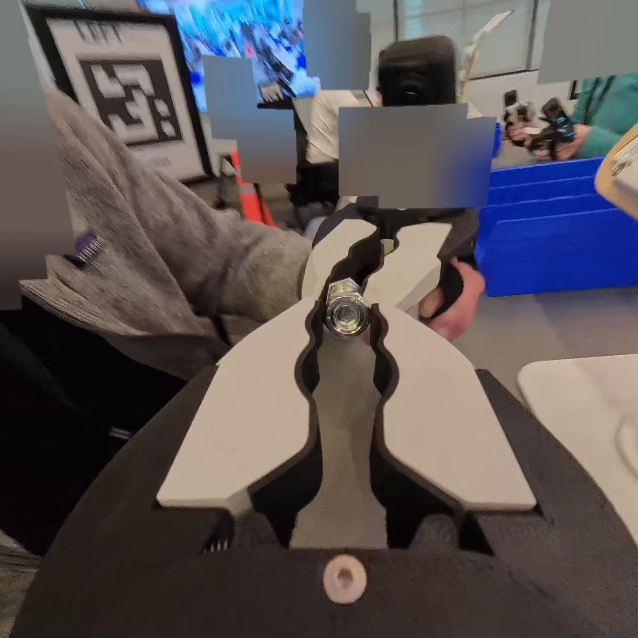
Q: How much farther than the surface at x=345, y=557 is the surface at x=570, y=312 from the camera, in mm? Just the number.
A: 332
Q: What distance is the surface at x=470, y=334 from the camera at, in mm? Just the number.
A: 386
Q: I want to know how far the surface at x=265, y=317 is from the camera. Report lengths in mm. Just the number.
A: 447
